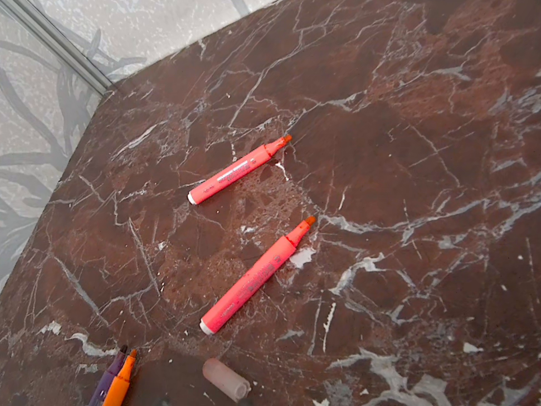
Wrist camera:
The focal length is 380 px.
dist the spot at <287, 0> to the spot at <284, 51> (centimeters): 10.3
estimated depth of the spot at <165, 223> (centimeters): 41.8
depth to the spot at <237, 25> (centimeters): 56.7
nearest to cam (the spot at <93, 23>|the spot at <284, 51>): spot at <284, 51>
